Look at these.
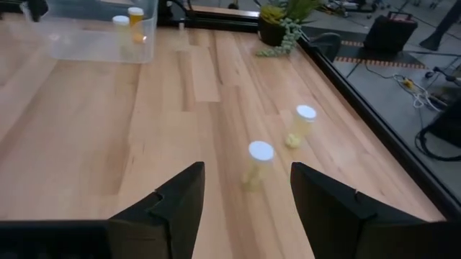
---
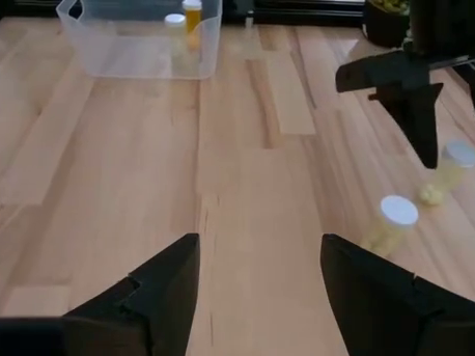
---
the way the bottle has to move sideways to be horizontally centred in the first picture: left.
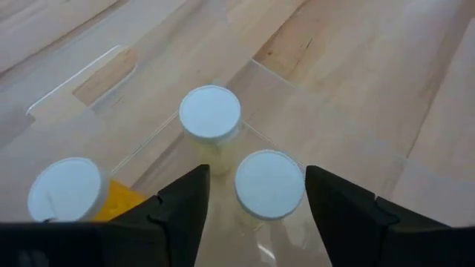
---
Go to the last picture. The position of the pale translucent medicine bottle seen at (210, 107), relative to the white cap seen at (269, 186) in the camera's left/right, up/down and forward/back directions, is 2.4 centimeters to the left, 3.2 centimeters up and 1.3 centimeters forward.
